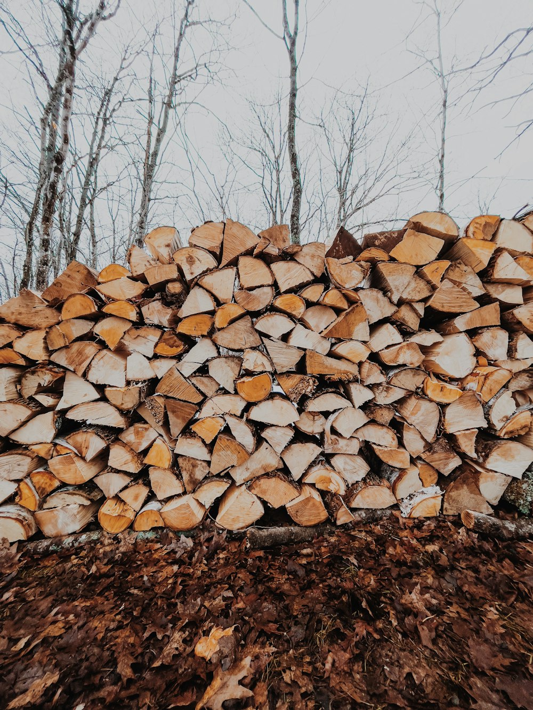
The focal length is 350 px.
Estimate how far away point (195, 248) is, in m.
0.97
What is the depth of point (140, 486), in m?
1.05
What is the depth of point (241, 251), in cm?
96.9
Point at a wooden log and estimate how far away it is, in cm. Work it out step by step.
Location: (67, 512)
Edges: (38, 525), (101, 494)
Span in pixels = √((101 - 38)² + (525 - 494)²) = 70 px
Physical span ≈ 21.0 cm
Distance from the camera = focal length × physical span / span in pixels = 350 × 21.0 / 70 = 105.0 cm
